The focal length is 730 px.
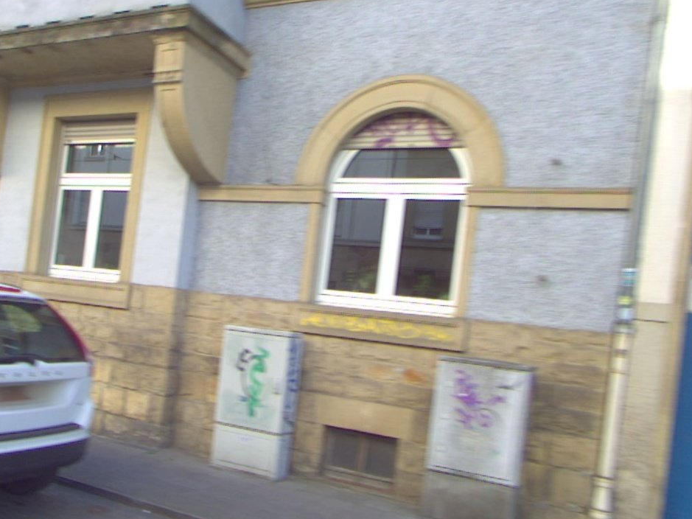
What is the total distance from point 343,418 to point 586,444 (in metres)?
2.16

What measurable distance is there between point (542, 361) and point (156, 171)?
453 cm

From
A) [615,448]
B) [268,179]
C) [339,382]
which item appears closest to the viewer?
[615,448]

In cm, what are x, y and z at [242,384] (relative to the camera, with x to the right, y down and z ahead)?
(-104, 121, 720)

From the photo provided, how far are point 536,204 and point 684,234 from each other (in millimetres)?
1144

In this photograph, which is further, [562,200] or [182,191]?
[182,191]

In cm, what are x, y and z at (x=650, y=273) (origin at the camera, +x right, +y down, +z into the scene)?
(245, 14, 648)

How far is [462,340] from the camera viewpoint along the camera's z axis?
22.6 ft

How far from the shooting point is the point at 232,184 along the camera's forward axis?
808 cm

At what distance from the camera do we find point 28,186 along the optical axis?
895cm

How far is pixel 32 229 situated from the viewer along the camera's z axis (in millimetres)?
8817

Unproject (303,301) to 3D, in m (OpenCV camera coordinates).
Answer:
(-0.45, 0.41, 7.54)

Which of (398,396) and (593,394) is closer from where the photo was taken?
(593,394)

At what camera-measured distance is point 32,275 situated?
28.6 feet

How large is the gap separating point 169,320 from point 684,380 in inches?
193

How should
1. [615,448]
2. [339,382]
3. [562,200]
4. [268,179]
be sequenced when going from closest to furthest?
[615,448] → [562,200] → [339,382] → [268,179]

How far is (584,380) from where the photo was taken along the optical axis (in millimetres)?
6518

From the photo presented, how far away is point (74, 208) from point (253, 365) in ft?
16.9

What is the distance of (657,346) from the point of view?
251 inches

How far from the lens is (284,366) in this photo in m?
7.06

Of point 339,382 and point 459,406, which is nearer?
point 459,406

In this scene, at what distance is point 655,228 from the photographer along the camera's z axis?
6.50 meters

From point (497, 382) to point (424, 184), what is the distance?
210cm
